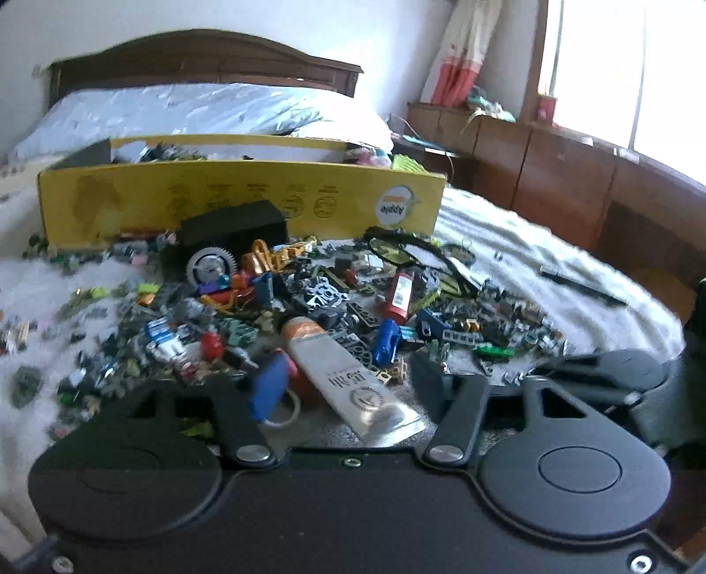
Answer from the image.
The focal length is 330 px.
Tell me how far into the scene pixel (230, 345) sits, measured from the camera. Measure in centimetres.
about 19.1 centimetres
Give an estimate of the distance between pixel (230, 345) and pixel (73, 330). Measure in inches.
about 4.8 inches
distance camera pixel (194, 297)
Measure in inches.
about 8.8 inches
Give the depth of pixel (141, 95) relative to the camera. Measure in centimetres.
about 127.4 centimetres
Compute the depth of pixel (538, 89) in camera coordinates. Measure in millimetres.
about 1660 millimetres
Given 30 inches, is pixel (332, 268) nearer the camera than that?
yes
